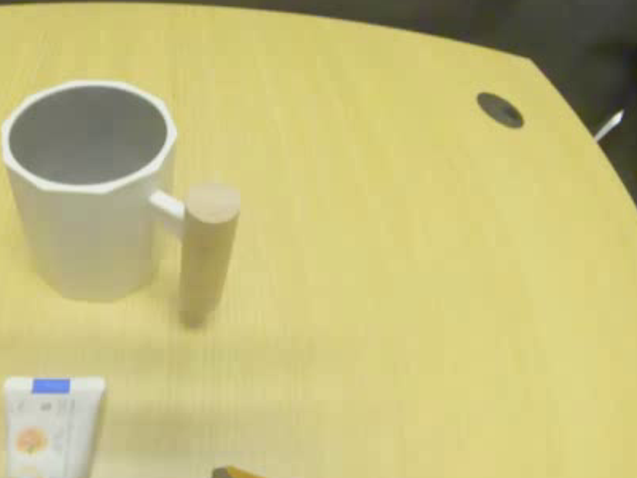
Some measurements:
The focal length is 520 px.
| farthest of the point at x=69, y=365 and the upright white cup seen at x=91, y=191 | The point at x=69, y=365. |
| the point at x=223, y=59 camera depth | 41.5 centimetres. |
| Distance (the point at x=255, y=325, the upright white cup seen at x=91, y=191) | 12.7 centimetres. |
| the point at x=419, y=346 depth (from camera) | 28.7 centimetres. |
| viewer distance to the point at x=115, y=418 | 21.1 centimetres. |
